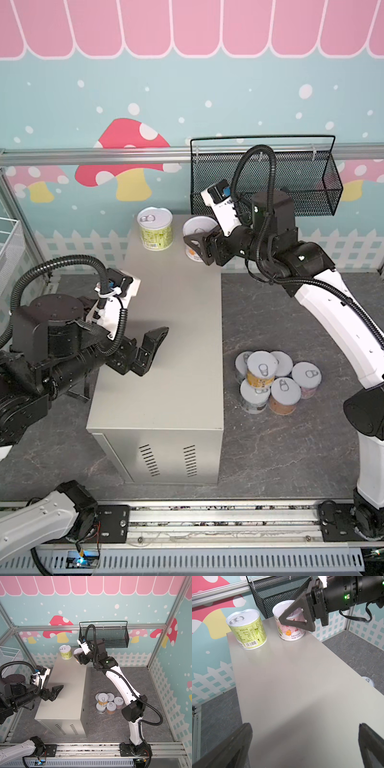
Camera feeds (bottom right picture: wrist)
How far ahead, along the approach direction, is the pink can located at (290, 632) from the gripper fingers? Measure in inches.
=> 8.5
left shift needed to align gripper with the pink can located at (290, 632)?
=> yes
